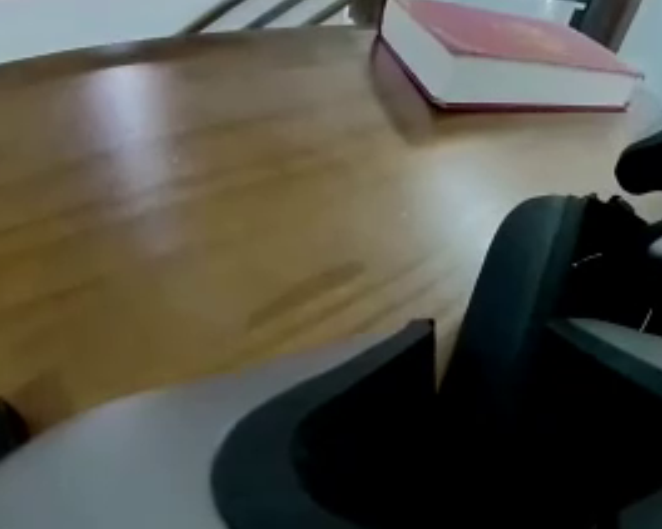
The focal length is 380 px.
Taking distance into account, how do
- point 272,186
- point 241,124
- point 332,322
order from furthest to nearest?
point 241,124
point 272,186
point 332,322

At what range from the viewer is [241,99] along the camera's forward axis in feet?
0.846

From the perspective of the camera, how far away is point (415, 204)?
206 millimetres

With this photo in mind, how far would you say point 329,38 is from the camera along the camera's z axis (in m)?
0.343

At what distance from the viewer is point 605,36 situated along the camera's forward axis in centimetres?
84.3

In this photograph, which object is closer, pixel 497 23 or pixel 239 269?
pixel 239 269

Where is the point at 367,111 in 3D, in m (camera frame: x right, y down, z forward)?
(0.022, -0.109, 0.262)

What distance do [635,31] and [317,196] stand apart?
3302 millimetres

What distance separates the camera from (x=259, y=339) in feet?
0.515

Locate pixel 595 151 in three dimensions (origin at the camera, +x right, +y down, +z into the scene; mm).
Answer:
(221, -88, 258)

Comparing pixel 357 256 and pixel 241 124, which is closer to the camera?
pixel 357 256

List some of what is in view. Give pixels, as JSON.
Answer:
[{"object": "case", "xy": [520, 342]}]

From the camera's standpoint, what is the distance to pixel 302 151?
22.7 centimetres

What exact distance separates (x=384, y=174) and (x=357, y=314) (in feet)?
0.308

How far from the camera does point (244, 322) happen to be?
0.528ft

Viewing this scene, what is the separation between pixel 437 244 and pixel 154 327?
5.07 inches

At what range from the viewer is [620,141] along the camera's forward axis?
27.3 centimetres

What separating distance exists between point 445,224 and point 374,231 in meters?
0.039
